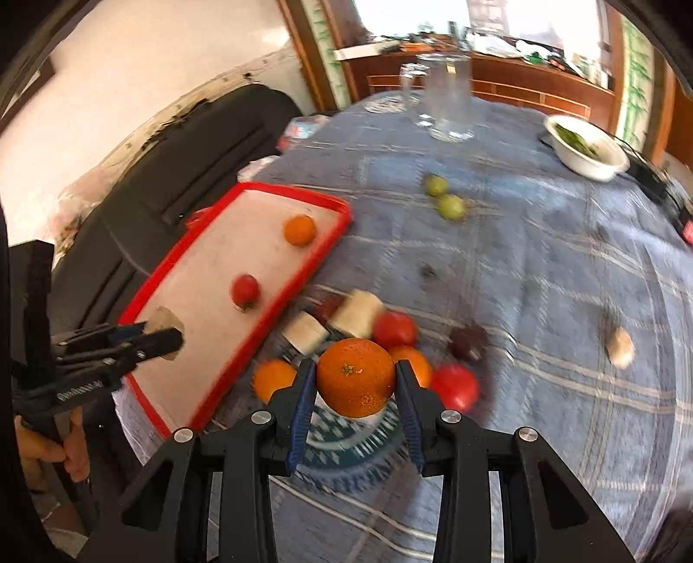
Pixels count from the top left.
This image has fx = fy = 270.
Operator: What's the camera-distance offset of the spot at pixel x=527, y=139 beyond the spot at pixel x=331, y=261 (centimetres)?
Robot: 7
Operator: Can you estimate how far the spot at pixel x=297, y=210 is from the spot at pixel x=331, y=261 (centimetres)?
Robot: 11
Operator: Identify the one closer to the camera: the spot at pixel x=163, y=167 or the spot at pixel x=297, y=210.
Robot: spot at pixel x=297, y=210
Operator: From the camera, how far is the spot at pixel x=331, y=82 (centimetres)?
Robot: 118
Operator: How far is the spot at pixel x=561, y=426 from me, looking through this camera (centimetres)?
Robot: 13
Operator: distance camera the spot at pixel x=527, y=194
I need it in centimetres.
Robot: 25
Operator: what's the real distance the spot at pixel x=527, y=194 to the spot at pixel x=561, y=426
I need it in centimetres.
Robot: 25
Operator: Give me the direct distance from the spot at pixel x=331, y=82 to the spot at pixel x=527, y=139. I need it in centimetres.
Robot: 136
